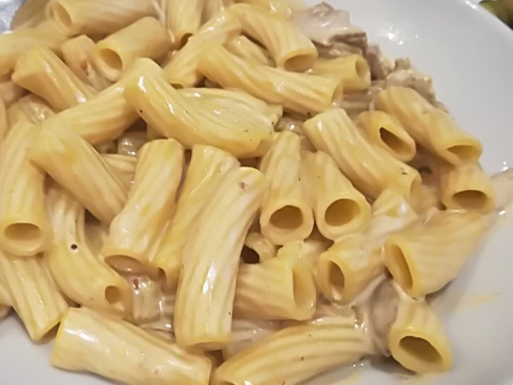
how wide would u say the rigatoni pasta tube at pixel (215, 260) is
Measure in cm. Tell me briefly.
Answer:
Probably around 1.7 cm.
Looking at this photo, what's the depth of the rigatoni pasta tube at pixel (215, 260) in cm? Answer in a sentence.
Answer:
Its depth is about 32.8 cm.
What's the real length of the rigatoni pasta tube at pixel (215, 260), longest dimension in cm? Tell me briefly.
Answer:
5.4 cm or so.
